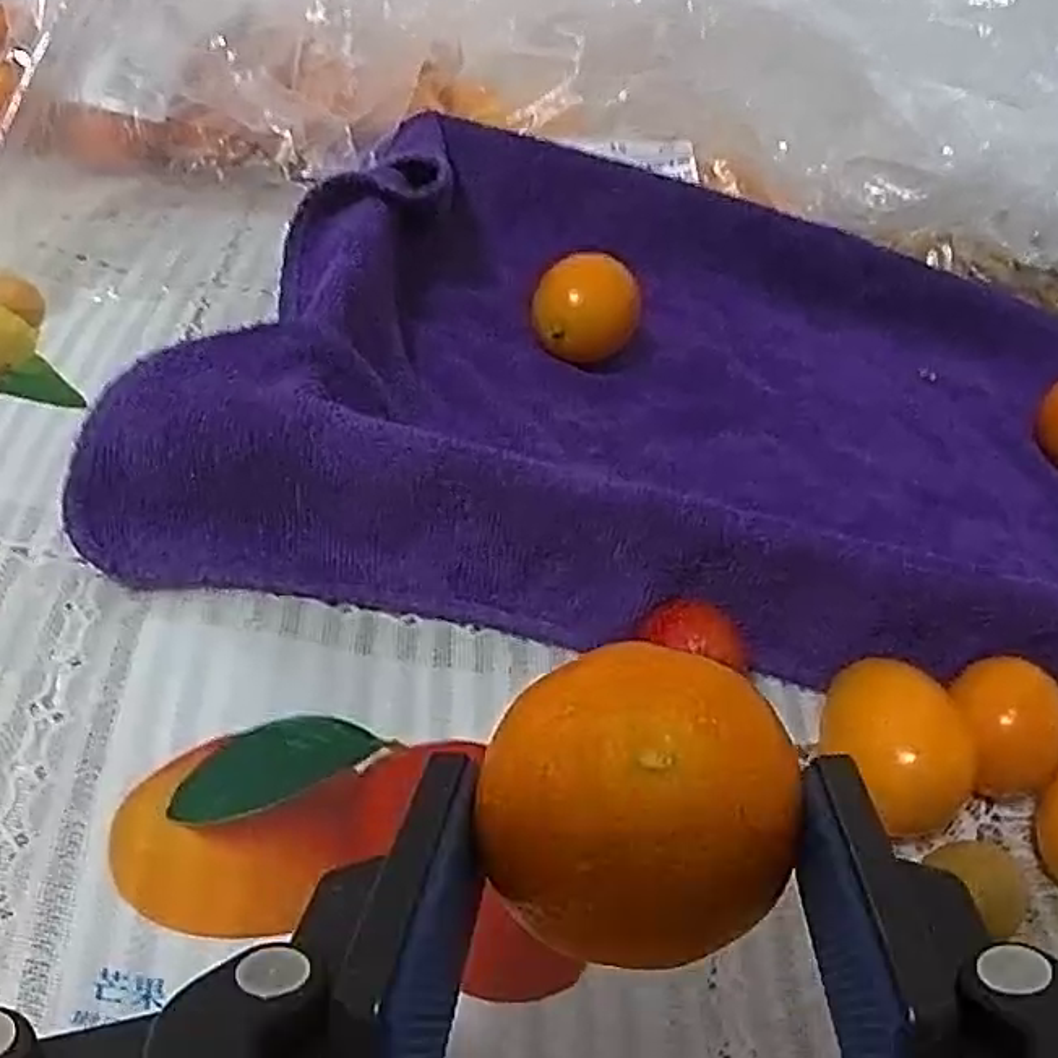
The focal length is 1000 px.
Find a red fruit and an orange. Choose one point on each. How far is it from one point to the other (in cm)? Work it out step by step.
Red fruit: pixel (687, 620), depth ≈ 19.9 cm
Orange: pixel (641, 774), depth ≈ 10.3 cm
Gap in the image plane ≈ 1.2 cm
Depth gap = 19.9 − 10.3 = 9.6 cm
Total distance = √(gap in the image plane² + depth gap²) = √(1.2² + 9.6²) = 9.7 cm
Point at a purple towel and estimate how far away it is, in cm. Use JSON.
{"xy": [804, 445], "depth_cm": 30.1}
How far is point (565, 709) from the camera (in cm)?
10.9
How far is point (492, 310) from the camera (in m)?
0.304
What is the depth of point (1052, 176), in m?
0.407
